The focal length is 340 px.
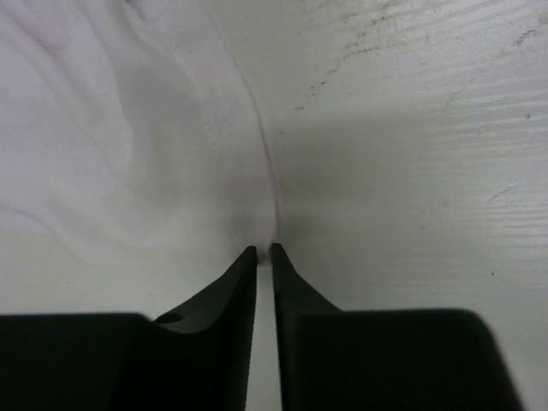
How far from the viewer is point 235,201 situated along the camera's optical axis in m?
0.15

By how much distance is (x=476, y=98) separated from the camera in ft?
0.36

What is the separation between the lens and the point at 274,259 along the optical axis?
12.4 cm

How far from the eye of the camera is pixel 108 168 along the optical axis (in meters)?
0.17

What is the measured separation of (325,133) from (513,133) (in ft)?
0.20

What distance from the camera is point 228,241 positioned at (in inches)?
6.24

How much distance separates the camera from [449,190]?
121mm

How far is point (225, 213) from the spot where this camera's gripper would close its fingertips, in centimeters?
2.5

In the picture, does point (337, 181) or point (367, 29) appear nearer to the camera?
point (367, 29)

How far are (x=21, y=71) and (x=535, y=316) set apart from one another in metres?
0.25

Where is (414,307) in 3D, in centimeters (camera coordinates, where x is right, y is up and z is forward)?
(5.9, -4.2, 14.1)

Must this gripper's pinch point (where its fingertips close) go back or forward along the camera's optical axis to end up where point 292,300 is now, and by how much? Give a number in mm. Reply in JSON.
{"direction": "back", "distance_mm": 63}

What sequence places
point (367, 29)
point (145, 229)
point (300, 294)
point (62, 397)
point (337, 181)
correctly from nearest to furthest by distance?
point (62, 397)
point (300, 294)
point (367, 29)
point (337, 181)
point (145, 229)

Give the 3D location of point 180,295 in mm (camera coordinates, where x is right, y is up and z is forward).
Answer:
(-51, -47, 179)

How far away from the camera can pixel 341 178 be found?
132 millimetres

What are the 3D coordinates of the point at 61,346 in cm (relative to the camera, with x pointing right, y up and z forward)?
(-2.1, -1.3, 3.2)

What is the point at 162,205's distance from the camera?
6.40 inches

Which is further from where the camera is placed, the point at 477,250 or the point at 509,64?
the point at 477,250

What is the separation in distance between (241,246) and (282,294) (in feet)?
0.23

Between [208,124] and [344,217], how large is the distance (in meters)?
0.07

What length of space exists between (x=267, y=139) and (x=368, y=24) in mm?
54

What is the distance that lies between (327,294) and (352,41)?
0.10 m

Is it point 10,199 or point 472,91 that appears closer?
point 472,91

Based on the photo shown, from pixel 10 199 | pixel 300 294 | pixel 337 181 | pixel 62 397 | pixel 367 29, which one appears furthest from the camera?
pixel 10 199

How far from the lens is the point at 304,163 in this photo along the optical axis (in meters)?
0.13

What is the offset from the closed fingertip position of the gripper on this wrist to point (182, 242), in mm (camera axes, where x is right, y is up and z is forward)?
(-41, 2, 18)

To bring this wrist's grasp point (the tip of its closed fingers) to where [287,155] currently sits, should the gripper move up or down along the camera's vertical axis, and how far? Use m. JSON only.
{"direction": "up", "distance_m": 0.041}
